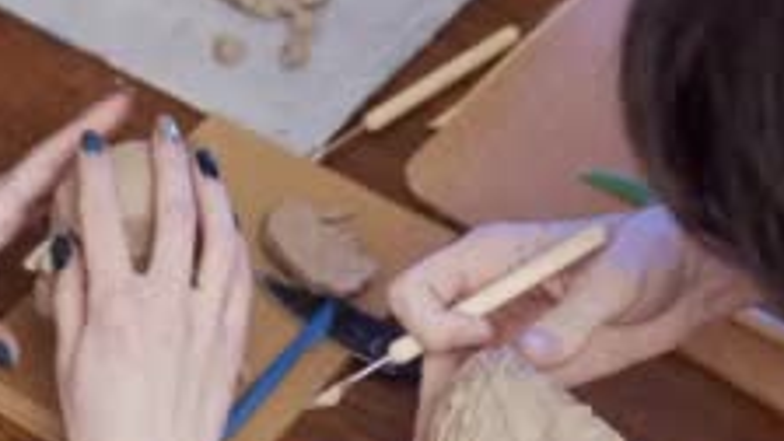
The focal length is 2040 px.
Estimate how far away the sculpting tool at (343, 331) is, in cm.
101.5
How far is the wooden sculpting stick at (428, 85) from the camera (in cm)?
112.7
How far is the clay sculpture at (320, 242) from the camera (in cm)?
102.5
